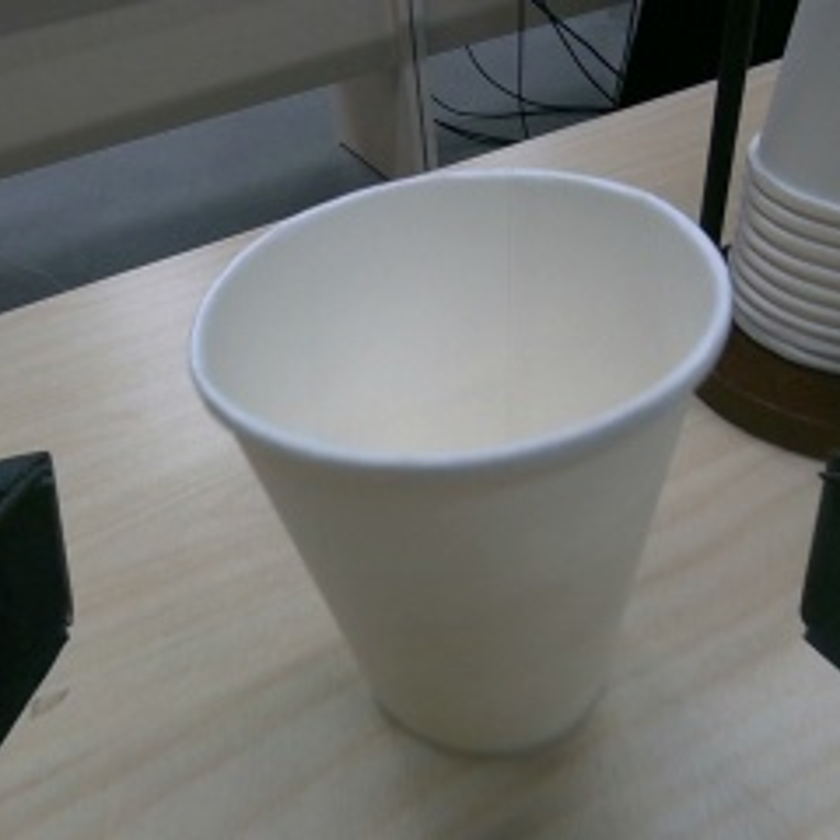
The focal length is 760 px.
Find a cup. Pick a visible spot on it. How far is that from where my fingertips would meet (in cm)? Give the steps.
Where the fingertips would meet: at (439, 471), depth ≈ 11.4 cm
Cup: at (460, 341), depth ≈ 15.1 cm
Ahead = object depth - fingertip depth = 15.1 - 11.4 = 3.7 cm
Right of the fingertips ≈ 0.7 cm
Down from the fingertips ≈ -2.3 cm
Total distance = √(ahead² + right² + down²) = √(3.7² + 0.7² + (-2.3)²) = 4.4 cm
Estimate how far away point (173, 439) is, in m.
0.233
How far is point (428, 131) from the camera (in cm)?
163.9
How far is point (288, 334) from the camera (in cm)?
13.2
